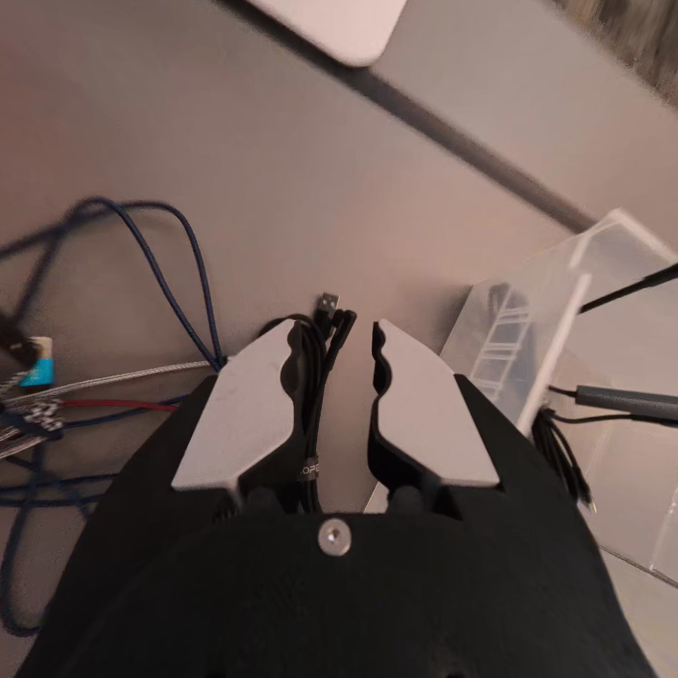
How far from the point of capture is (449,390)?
0.088 metres

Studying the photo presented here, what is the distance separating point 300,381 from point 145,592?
153mm

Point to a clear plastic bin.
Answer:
(550, 330)

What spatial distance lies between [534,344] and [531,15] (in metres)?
0.318

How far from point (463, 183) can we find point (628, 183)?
0.182m

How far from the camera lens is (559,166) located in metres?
0.254

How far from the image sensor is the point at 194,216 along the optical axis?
0.184 metres

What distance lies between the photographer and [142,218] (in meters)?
0.177

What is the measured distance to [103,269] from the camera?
0.172 meters

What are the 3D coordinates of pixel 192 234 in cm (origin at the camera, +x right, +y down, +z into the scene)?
(-8.9, -6.4, 17.4)

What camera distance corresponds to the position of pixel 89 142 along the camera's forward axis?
0.171 m

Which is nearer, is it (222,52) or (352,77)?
(222,52)

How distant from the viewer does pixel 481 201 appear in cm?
23.5

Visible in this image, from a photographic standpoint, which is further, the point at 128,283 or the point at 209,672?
the point at 128,283

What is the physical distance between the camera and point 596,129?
0.264 m

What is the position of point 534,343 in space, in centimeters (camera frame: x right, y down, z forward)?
(9.3, 0.2, 13.5)

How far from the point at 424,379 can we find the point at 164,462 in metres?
0.075

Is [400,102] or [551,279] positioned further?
[400,102]
